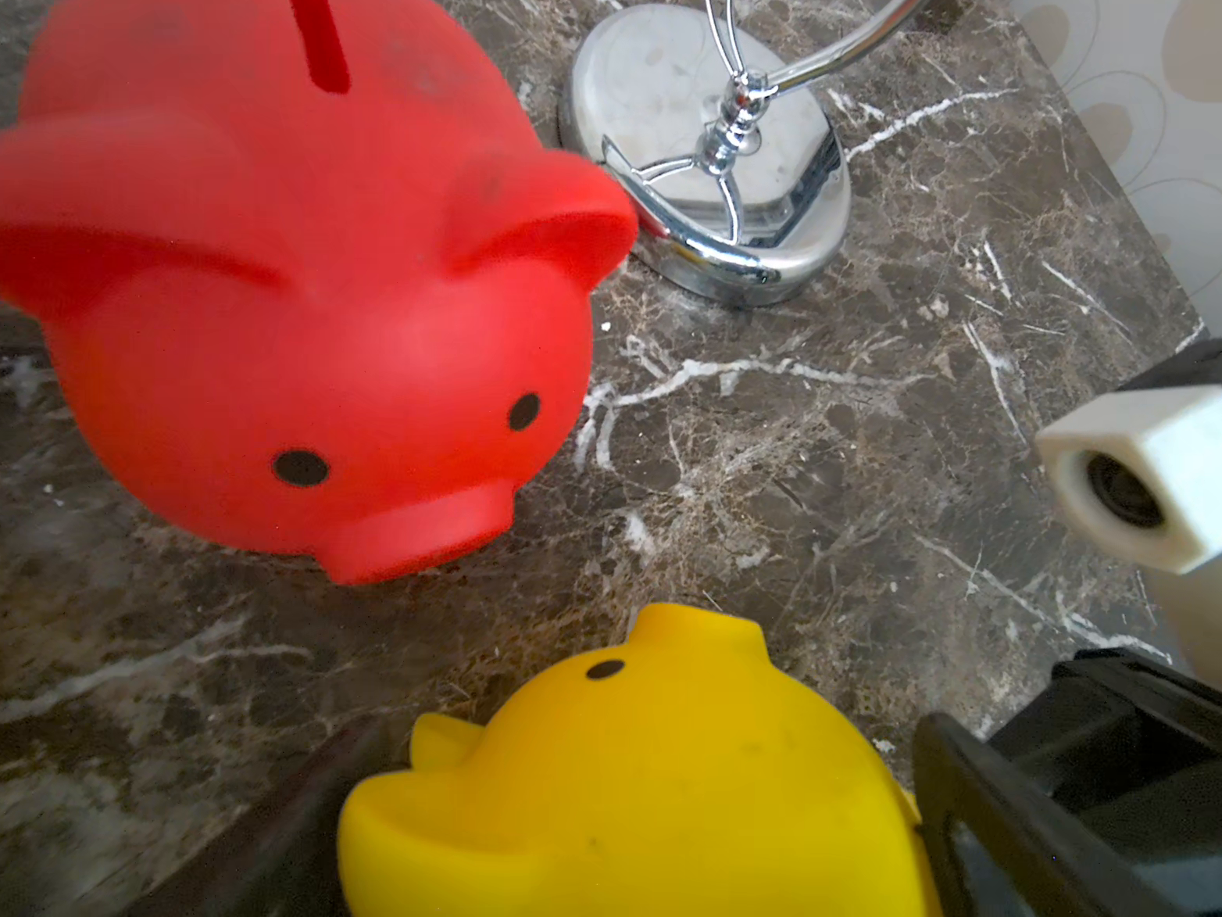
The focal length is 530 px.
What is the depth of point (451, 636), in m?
0.153
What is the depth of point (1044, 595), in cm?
25.3
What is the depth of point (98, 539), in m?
0.131
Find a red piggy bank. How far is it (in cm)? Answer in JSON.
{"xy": [291, 234], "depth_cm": 7.0}
